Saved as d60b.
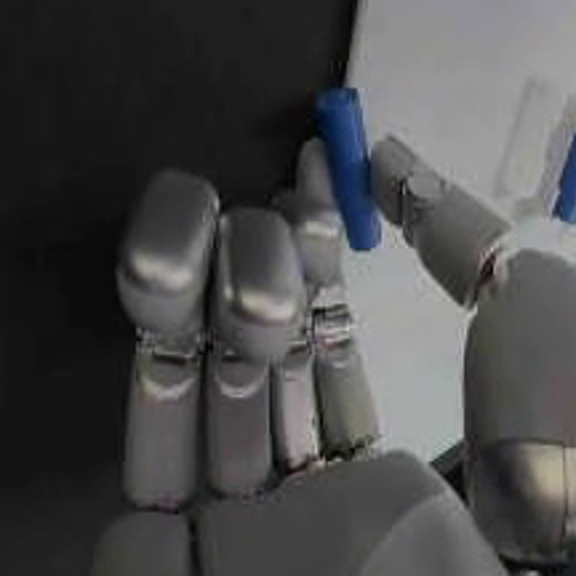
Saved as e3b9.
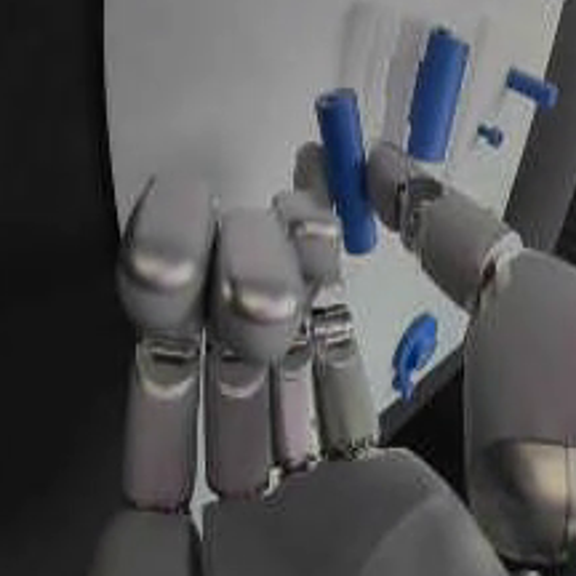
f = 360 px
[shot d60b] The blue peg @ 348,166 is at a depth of 117mm.
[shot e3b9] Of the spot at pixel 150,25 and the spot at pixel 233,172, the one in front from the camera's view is the spot at pixel 150,25.
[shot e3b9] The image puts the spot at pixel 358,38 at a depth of 153mm.
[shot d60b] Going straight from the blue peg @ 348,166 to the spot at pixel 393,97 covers 30mm.
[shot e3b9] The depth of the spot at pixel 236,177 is 159mm.
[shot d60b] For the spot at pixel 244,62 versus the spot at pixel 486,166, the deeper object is the spot at pixel 486,166.
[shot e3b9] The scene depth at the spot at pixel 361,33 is 153mm.
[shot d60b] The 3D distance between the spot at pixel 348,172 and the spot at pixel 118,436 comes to 145mm.
